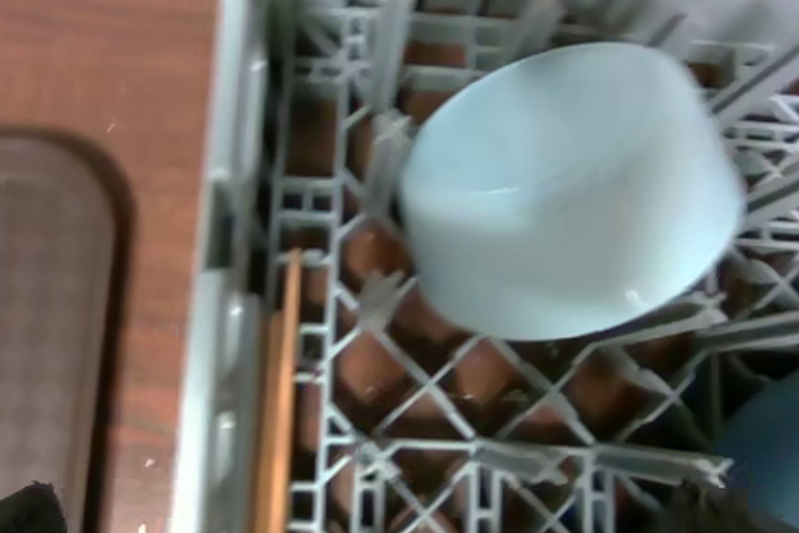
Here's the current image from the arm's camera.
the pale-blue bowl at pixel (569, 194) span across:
10.4 cm
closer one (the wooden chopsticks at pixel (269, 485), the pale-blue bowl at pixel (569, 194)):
The pale-blue bowl
